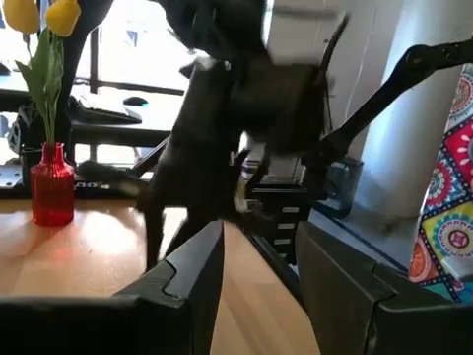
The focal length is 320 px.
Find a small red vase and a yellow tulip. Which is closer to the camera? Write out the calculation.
Small red vase: at (52, 172), depth ≈ 48.0 cm
Yellow tulip: at (56, 20), depth ≈ 34.9 cm
Depths: 34.9 < 48.0
Closer to the camera: yellow tulip
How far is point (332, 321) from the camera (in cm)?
7.6
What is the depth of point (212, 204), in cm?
27.5
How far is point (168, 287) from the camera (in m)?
0.063
